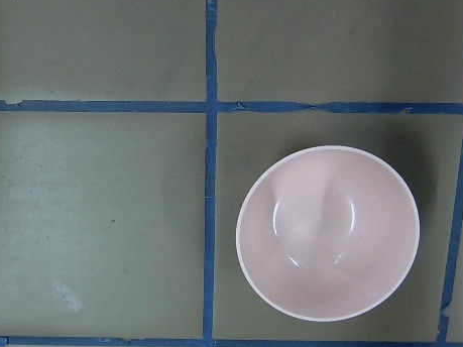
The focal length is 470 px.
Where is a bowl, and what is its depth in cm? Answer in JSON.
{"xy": [328, 231], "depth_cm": 44.7}
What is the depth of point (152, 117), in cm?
42.9
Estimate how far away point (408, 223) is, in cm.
38.8
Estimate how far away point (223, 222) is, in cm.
45.2
